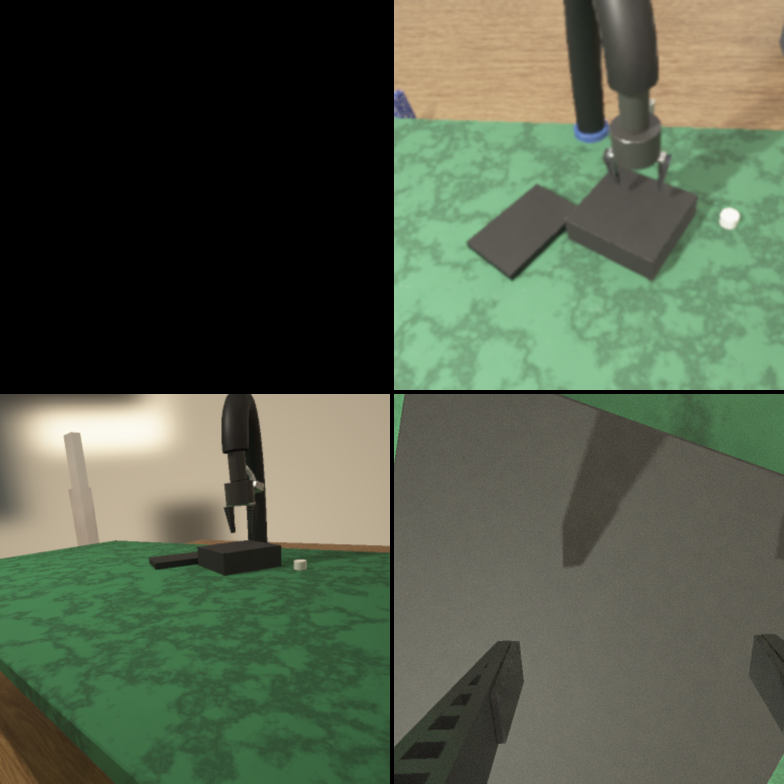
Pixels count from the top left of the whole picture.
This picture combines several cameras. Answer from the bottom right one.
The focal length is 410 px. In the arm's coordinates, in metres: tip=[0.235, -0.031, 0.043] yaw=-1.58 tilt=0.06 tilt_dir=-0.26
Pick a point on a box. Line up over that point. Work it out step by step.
Box: at (603, 589)
Spot straight below the gripper: (628, 614)
Gap right in the image ≈ -0.009 m
Gap up in the image ≈ 0.011 m
Image right, in the arm's axes = (cos(yaw), sin(yaw)) = (cos(-1.58), sin(-1.58)) = (-0.009, -1.000)
Image up, in the arm's axes = (-sin(yaw), cos(yaw)) = (1.000, -0.009)
Move = gap right × image right + gap up × image up = -0.009 × (-0.009, -1.000) + 0.011 × (1.000, -0.009) = (0.011, 0.009) m
New position = tip + move = (0.235, -0.031) + (0.011, 0.009) = (0.246, -0.022) m
Distance to move = √(0.011² + 0.009²) = 0.014 m
Already lined up (within 0.02 m)? 0.014 < 0.02, so yes
